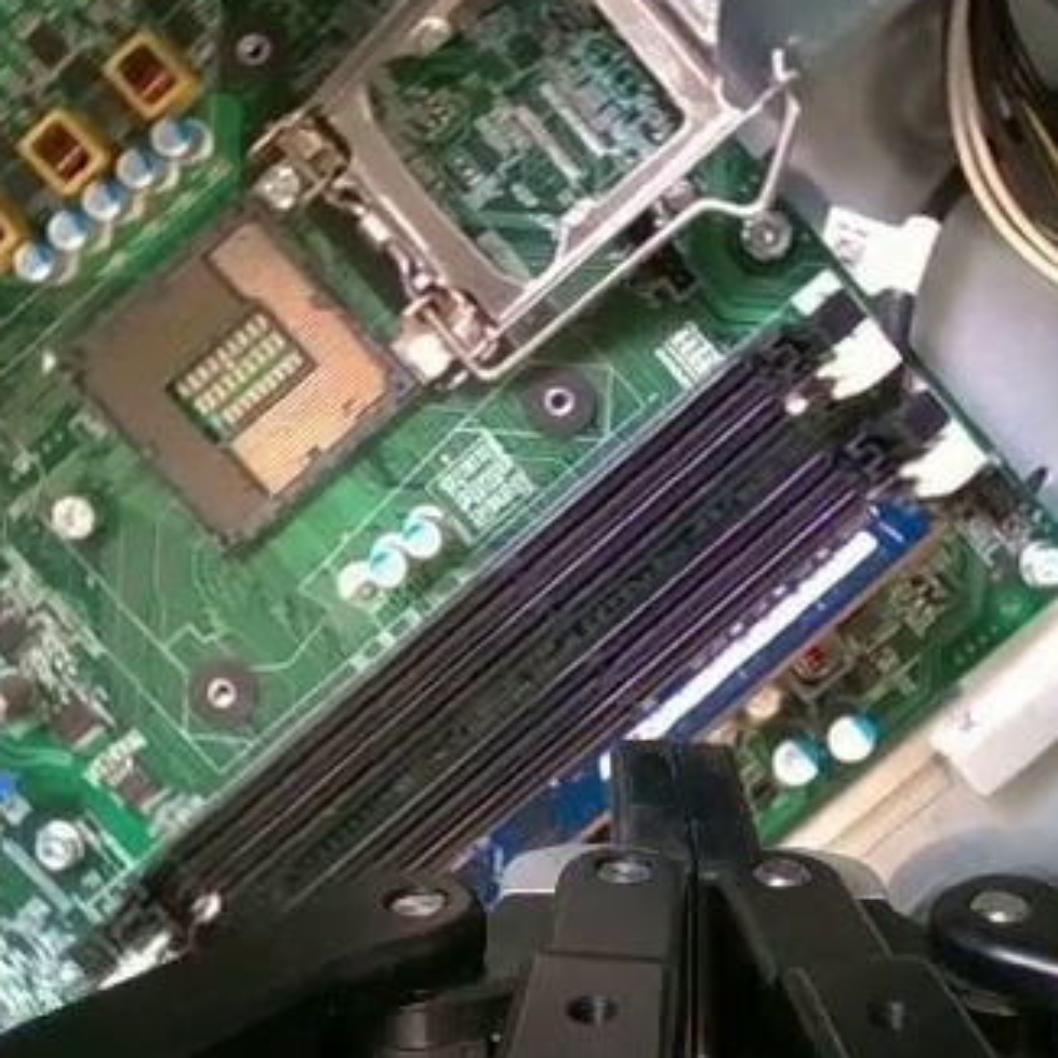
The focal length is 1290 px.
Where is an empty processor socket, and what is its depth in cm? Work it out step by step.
Location: (238, 361)
Opposite edges: (149, 283), (326, 473)
Size in the image = sqrt((326 - 149)**2 + (473 - 283)**2) = 260 px
Real size ~ 4.2 cm
Depth = focal length * real size / size in the image = 1290 * 4.2 / 260 = 20.8 cm
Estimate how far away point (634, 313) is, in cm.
21.1
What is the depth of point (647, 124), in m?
0.207
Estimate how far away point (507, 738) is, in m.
0.211
